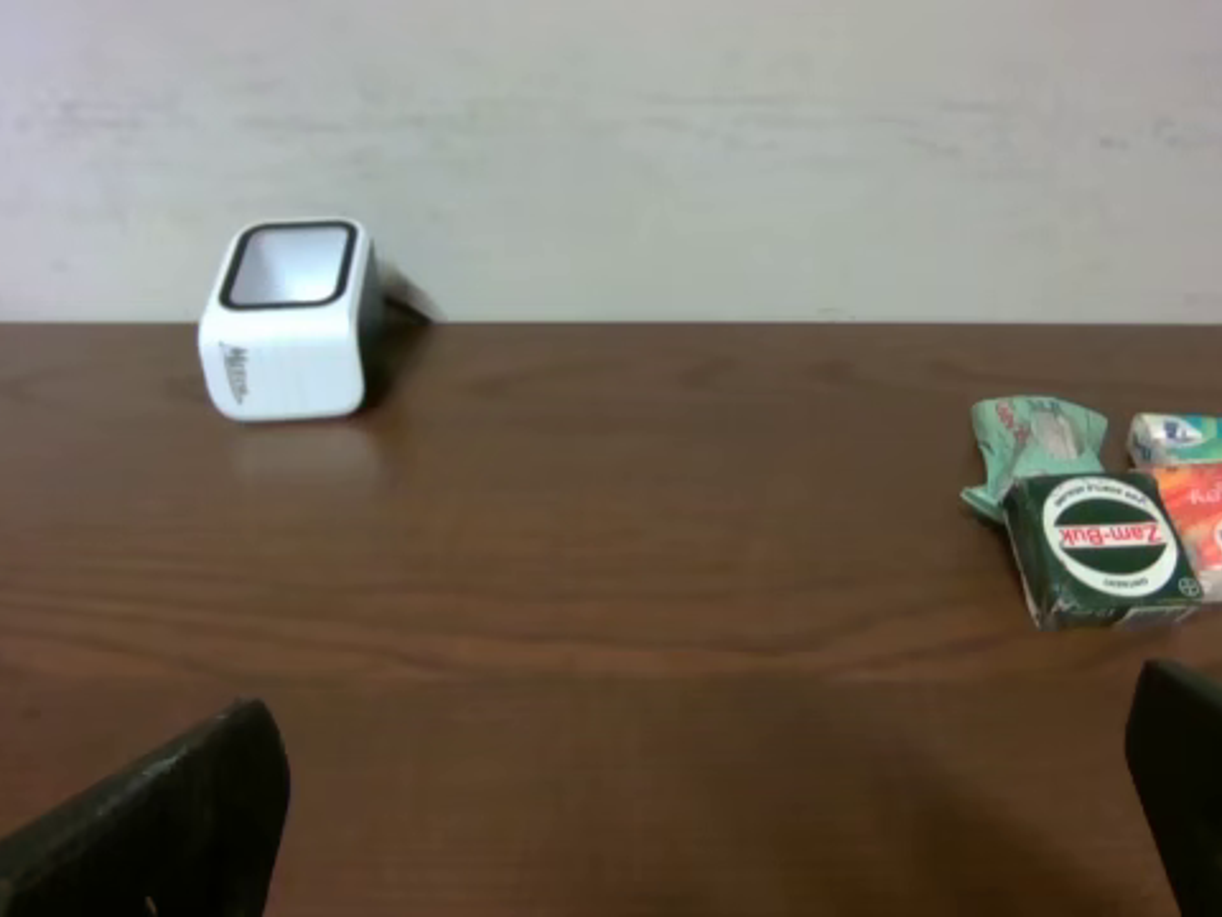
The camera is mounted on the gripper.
<question>To bring the dark green Zam-Buk pack to the middle of the view, should the image content be dragged left or right?</question>
<answer>left</answer>
<question>Drag the teal packet near 1039,434 horizontally toward the nearest side edge of the frame. Which of its sides is at the back, right or left?</question>
<answer>left</answer>
<question>Does the left half of the photo contain more or less of the teal packet near 1039,434 than the right half?</question>
<answer>less</answer>
